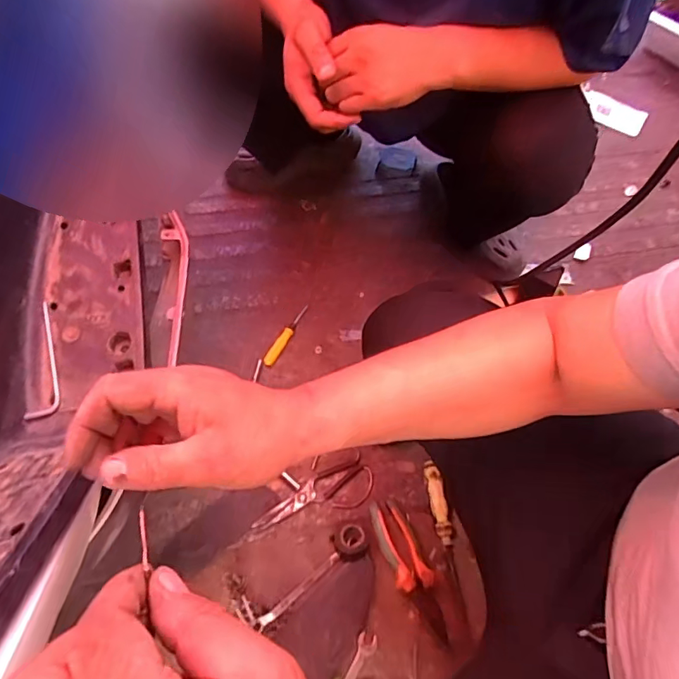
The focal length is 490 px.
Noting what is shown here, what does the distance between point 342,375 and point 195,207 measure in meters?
0.810

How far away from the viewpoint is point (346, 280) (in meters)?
1.004

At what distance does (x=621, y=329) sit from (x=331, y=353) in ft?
2.102

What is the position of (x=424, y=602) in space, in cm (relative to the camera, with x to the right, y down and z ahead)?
(12.8, 39.2, 74.7)

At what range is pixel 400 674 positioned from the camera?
73.1 centimetres

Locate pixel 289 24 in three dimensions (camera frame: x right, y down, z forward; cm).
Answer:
(-5.5, -34.6, 51.7)

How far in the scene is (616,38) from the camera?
0.514 m

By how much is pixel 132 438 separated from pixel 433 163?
1.031 m

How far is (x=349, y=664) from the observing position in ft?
2.341

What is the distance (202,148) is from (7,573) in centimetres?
92.3

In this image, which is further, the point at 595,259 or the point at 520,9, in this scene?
the point at 595,259

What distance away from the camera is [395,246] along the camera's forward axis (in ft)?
3.432

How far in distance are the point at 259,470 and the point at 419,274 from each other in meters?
0.768

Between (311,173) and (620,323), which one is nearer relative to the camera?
(620,323)

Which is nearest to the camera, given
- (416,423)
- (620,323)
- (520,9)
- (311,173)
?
(620,323)

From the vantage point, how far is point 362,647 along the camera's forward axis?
2.381ft

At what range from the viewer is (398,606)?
0.756m

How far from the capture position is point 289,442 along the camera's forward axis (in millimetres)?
318

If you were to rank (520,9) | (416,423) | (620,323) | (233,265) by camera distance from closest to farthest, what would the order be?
(620,323)
(416,423)
(520,9)
(233,265)

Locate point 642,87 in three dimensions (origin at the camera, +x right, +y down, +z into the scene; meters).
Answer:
(0.921, -0.767, 1.435)

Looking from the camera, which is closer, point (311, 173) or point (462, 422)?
point (462, 422)

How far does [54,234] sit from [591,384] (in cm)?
57.6

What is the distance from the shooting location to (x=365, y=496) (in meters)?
0.820
